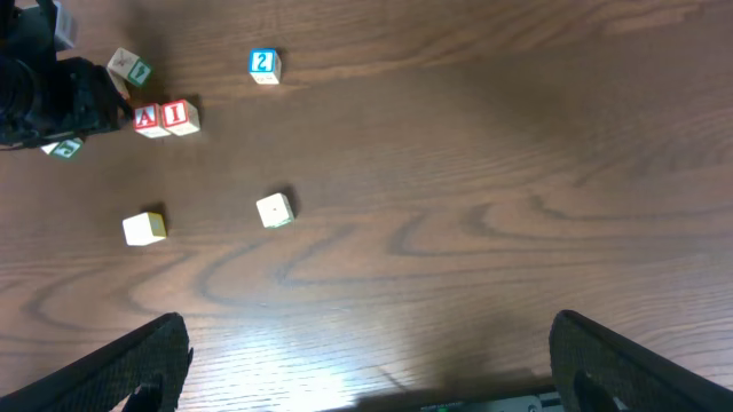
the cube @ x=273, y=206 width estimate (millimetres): 35
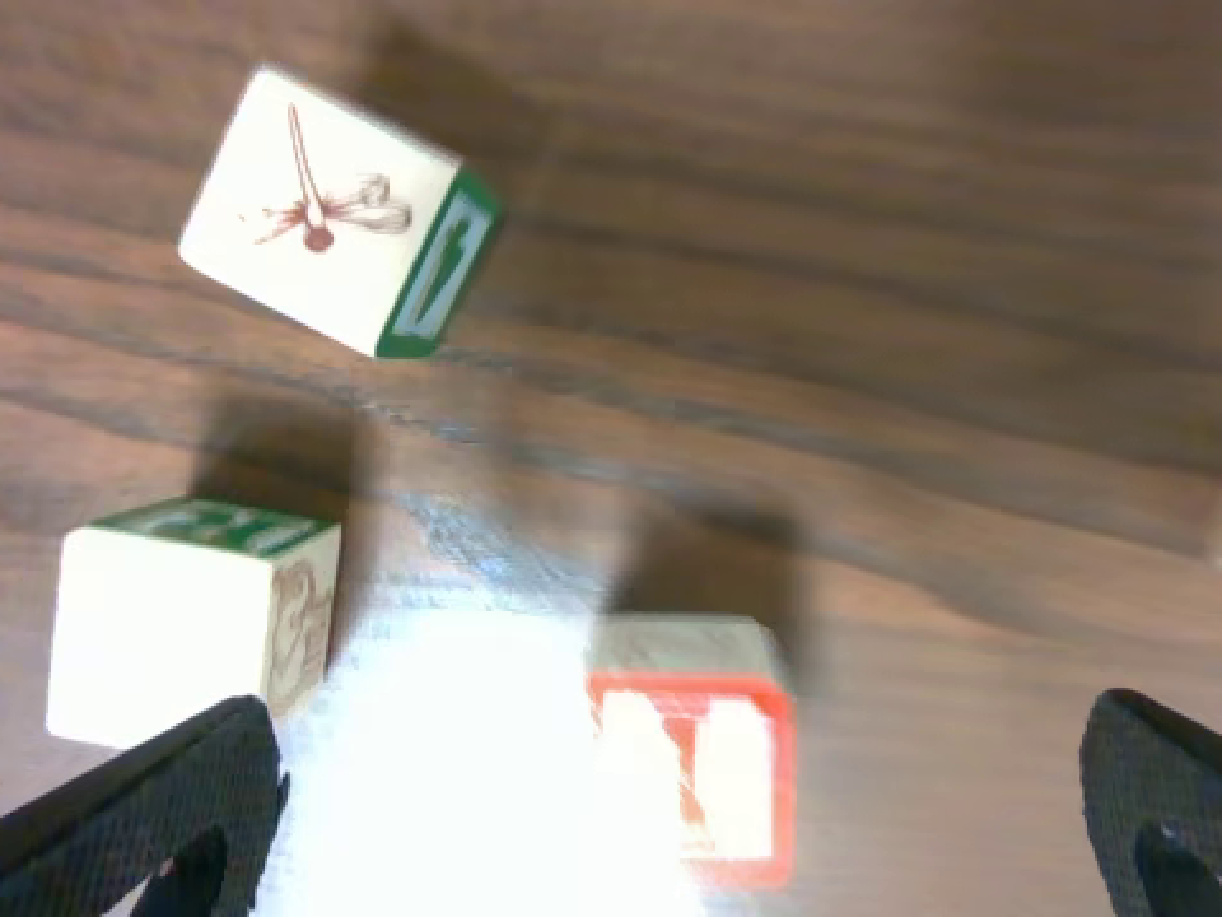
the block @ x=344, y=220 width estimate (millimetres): 40
